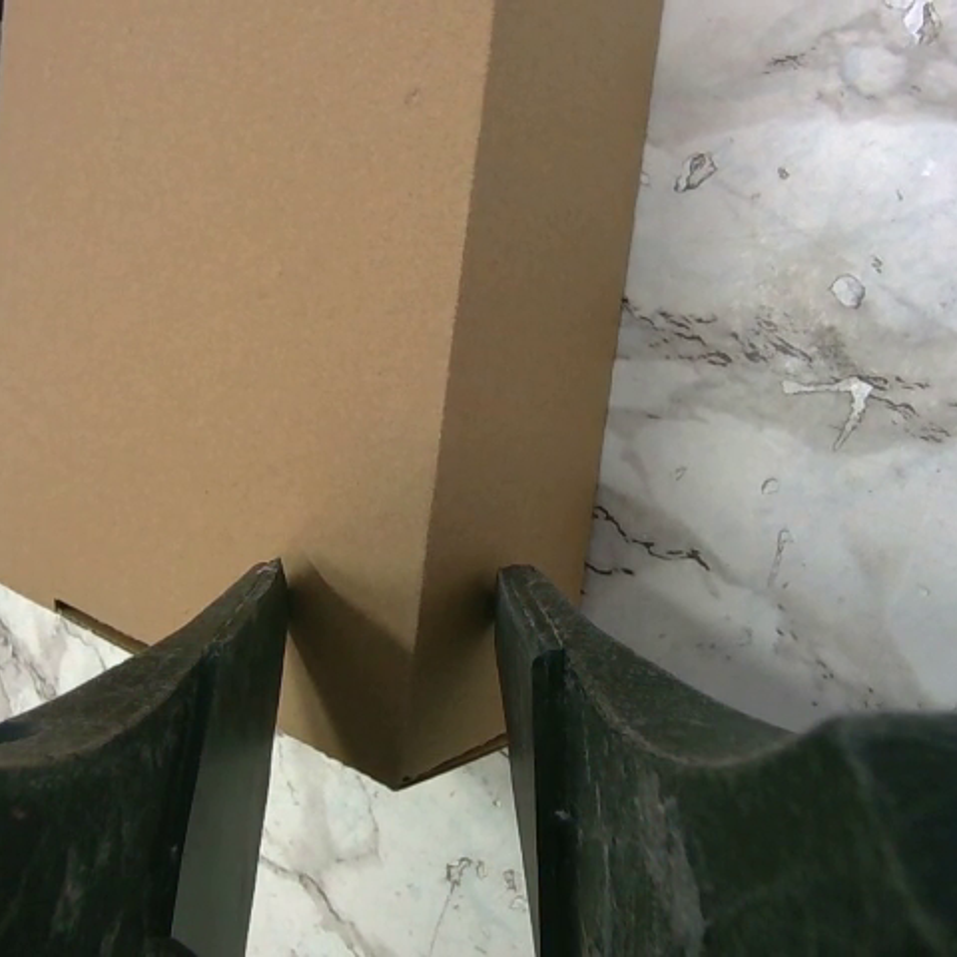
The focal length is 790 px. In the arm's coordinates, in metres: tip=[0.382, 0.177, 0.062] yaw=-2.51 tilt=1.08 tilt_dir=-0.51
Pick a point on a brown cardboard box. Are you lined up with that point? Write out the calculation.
Brown cardboard box: at (304, 278)
Spot straight below the gripper: (394, 578)
Gap right in the image: about -0.011 m
Gap up in the image: about 0.056 m
Image right, in the arm's axes = (cos(yaw), sin(yaw)) = (cos(-2.51), sin(-2.51)) = (-0.807, -0.590)
Image up, in the arm's axes = (-sin(yaw), cos(yaw)) = (0.590, -0.807)
Move = gap right * image right + gap up * image up = -0.011 * (-0.807, -0.590) + 0.056 * (0.590, -0.807) = (0.042, -0.039) m
Target = tip + move = (0.382, 0.177) + (0.042, -0.039) = (0.424, 0.138) m
Length of the move = sqrt(0.042^2 + (-0.039)^2) = 0.057 m
Lined up (within 0.02 m)? 0.057 >= 0.02, so no
